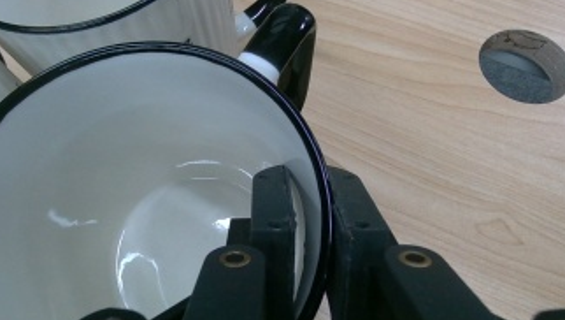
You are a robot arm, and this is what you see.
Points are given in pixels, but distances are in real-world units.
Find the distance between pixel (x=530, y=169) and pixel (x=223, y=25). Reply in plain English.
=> 16 cm or so.
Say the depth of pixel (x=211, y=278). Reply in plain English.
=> 6 cm, roughly.
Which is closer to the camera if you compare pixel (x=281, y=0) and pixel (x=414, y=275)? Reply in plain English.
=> It's pixel (x=414, y=275).
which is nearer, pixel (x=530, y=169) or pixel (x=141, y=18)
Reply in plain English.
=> Pixel (x=141, y=18), I think.
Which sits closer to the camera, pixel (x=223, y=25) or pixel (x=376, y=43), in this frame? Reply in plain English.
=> The nearer one is pixel (x=223, y=25).
